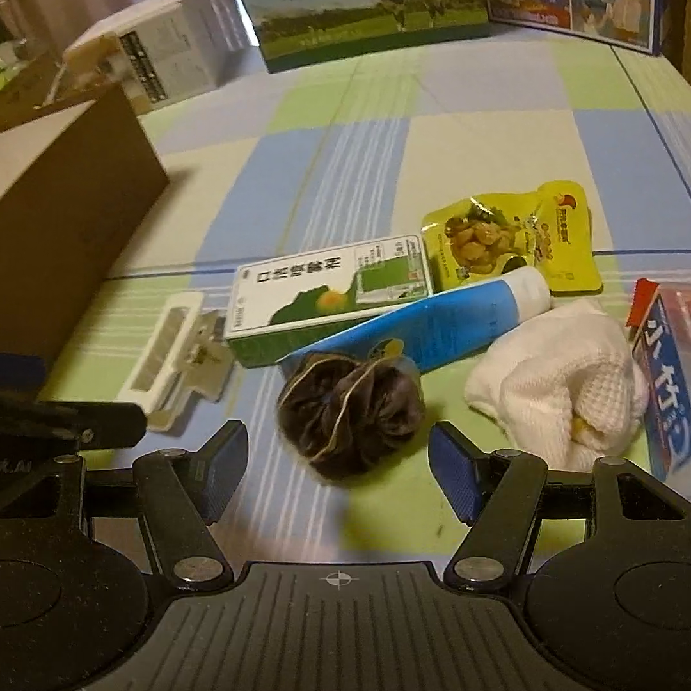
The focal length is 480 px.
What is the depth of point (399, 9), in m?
0.456
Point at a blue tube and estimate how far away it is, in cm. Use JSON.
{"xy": [433, 331], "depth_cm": 22.9}
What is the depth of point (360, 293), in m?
0.249
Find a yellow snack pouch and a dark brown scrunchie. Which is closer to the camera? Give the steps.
Yellow snack pouch: pixel (483, 236), depth ≈ 27.0 cm
Dark brown scrunchie: pixel (347, 412), depth ≈ 19.0 cm
Comparison: 19.0 < 27.0
Answer: dark brown scrunchie
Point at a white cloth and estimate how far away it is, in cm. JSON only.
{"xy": [568, 363], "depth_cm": 16.3}
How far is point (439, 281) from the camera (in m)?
0.270
